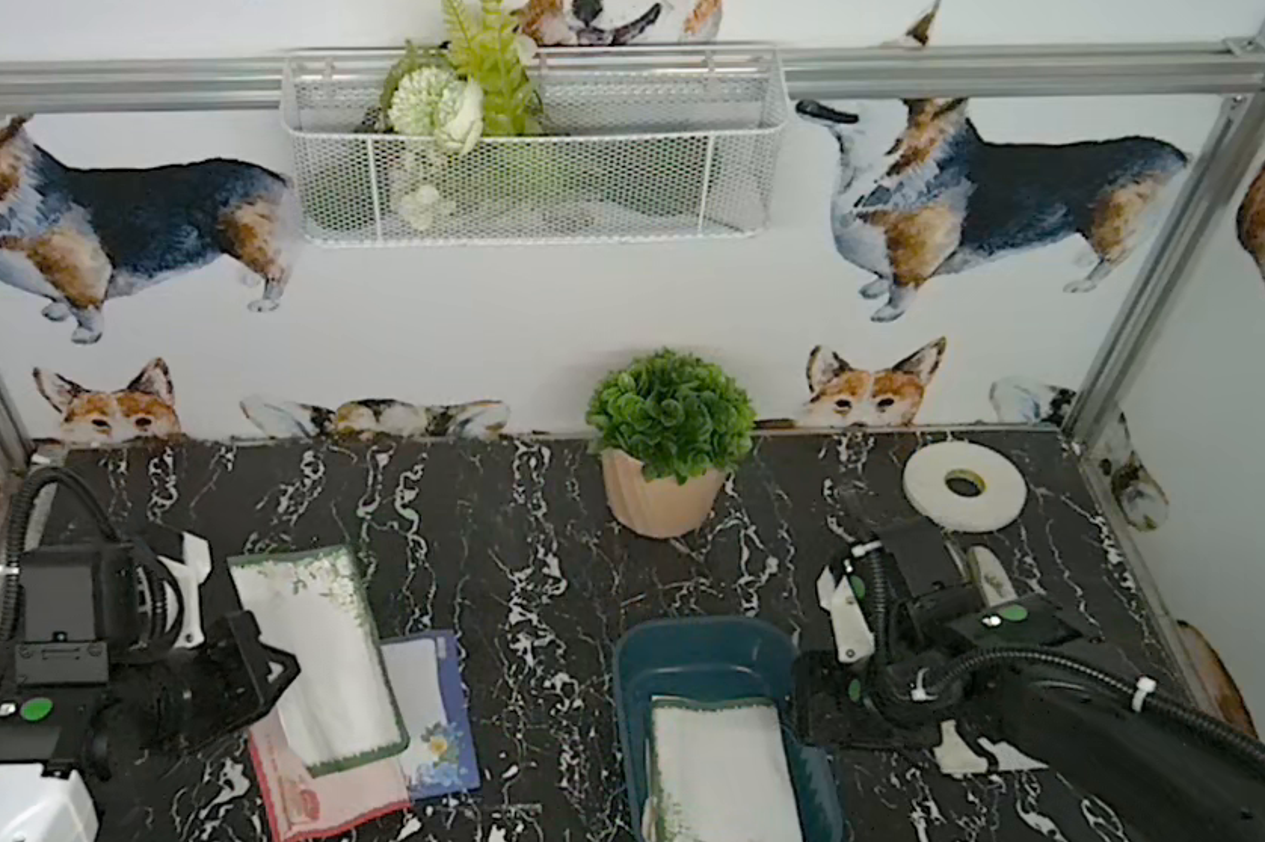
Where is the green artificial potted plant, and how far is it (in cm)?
(677, 415), 101.8 cm
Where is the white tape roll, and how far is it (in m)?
(924, 486), 1.194 m
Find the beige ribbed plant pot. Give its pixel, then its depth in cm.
(661, 507), 109.6 cm
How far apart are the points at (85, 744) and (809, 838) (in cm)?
59.6
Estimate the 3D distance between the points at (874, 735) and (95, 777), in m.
0.51
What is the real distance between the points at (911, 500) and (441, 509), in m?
0.49
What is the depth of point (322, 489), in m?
1.20
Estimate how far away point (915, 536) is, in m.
0.70
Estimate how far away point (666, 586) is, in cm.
111.6
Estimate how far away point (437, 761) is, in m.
0.99
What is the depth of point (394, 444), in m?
1.25
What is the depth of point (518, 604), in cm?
110.1
